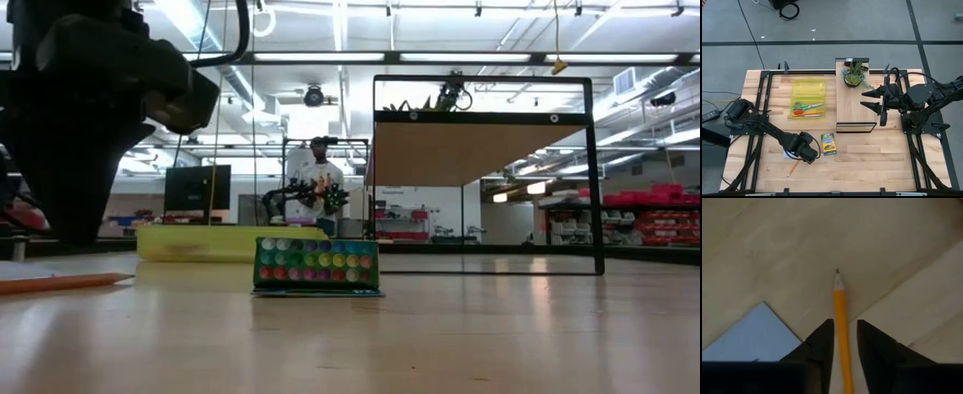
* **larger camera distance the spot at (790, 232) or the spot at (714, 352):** spot at (714, 352)
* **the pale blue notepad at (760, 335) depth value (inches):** 5.1
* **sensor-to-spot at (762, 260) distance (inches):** 4.5
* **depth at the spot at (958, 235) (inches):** 4.6
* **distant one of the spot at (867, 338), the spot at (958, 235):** spot at (958, 235)
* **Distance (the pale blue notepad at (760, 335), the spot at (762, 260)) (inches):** 2.1
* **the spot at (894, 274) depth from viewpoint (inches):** 4.8
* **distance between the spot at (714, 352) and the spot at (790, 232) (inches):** 4.2
